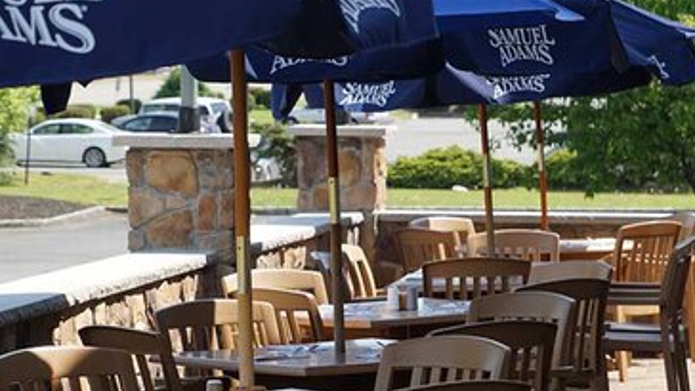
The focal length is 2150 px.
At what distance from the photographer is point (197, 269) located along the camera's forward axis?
11033 millimetres

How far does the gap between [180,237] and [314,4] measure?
7.38m

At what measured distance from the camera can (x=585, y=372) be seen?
9.39 m

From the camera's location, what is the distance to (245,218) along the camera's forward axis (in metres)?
6.60

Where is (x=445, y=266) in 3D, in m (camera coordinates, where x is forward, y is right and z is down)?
(10.52, 0.48, 0.35)

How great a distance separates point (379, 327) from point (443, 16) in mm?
1900

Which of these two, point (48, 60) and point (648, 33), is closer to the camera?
point (48, 60)

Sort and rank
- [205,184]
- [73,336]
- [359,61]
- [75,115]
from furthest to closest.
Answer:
[75,115], [205,184], [73,336], [359,61]

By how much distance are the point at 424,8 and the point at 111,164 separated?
37.6m

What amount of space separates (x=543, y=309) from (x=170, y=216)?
11.7 feet

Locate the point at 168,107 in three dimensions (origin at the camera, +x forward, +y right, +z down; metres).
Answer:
(43.80, -3.63, -1.78)

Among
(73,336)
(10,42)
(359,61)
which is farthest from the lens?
(73,336)

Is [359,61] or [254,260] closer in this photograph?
[359,61]

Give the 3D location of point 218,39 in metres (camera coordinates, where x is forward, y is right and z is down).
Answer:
(3.94, -0.24, -0.29)

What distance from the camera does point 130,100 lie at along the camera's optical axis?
52374 millimetres

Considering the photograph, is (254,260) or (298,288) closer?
(298,288)

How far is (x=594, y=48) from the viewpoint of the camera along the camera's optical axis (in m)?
8.87

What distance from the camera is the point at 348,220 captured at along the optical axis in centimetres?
1422

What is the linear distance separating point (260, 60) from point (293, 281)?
7.15ft

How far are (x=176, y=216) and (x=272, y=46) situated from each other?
6619mm

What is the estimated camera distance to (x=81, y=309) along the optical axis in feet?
30.5

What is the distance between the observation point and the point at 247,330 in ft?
22.1

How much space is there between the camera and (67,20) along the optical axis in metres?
3.72
